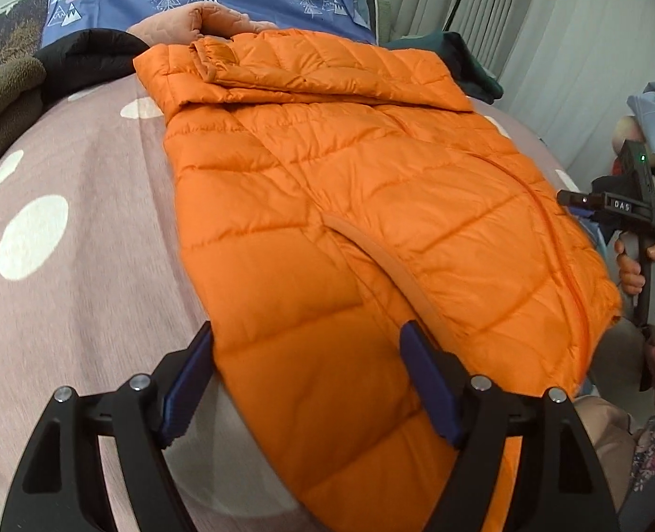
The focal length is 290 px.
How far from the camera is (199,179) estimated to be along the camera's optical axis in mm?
146

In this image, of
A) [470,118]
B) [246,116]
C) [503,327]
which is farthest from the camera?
[470,118]

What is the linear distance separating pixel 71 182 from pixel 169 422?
20.1 centimetres

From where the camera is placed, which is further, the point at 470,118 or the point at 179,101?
the point at 470,118

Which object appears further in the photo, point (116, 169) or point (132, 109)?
point (132, 109)

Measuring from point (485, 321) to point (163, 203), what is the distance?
0.647ft

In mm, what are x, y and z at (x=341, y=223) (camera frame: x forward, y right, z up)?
(156, 8, 23)

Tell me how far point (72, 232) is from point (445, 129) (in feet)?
1.199

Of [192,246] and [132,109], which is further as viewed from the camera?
[132,109]

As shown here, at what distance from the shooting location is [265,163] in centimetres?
17.7

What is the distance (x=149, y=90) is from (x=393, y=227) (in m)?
0.277

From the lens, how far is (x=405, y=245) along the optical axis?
0.496 ft

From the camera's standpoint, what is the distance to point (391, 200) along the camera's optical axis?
168mm

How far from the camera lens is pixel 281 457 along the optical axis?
3.47 inches

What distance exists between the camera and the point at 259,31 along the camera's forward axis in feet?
1.231

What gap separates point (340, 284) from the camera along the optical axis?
5.26 inches

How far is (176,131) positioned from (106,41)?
0.327 meters

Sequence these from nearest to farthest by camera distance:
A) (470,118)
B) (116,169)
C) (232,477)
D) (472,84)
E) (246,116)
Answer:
(232,477)
(116,169)
(246,116)
(470,118)
(472,84)

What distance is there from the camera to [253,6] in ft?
2.608

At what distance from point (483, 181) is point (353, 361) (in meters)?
0.148

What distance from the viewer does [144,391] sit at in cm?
6.5

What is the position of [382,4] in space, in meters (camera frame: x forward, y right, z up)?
(1.071, 0.327, 1.399)

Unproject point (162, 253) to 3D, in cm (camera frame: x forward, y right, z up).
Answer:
(13.9, -8.9, 0.6)
